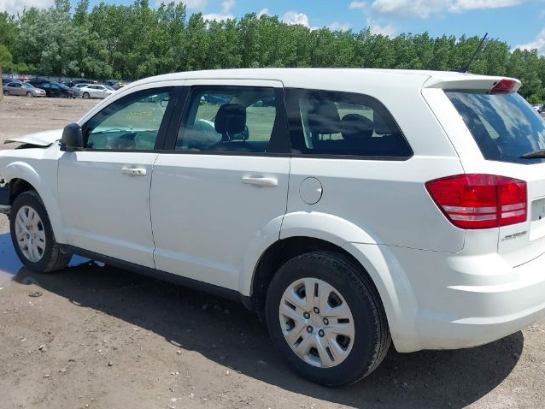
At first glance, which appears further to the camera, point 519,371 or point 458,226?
point 519,371

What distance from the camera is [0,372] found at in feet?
12.7

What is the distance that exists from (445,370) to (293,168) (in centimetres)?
168

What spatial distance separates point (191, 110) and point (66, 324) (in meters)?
1.89

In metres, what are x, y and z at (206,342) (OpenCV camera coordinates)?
(-0.48, 1.00, 4.37)

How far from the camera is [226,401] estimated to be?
11.7 ft

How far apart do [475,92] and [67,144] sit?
3.21 m

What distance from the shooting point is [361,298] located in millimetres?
3426

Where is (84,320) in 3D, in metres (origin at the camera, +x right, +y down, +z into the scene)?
(-1.46, 0.90, 4.72)

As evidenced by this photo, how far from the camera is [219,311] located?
500cm

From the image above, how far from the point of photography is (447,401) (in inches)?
143

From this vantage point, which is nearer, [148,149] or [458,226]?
[458,226]

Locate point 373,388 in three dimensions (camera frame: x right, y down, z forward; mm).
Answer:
(628, 1137, 3744)

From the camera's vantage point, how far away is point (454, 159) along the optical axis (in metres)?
3.21

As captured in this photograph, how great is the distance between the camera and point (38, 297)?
520cm

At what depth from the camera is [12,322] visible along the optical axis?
15.3ft

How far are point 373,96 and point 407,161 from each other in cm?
49

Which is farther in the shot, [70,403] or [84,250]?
[84,250]

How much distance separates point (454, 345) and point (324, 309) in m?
0.77

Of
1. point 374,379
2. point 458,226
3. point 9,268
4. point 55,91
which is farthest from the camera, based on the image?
point 55,91

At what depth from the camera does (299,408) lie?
3491mm

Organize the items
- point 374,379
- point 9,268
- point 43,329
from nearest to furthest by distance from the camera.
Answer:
point 374,379 < point 43,329 < point 9,268

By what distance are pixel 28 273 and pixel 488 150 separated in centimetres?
440
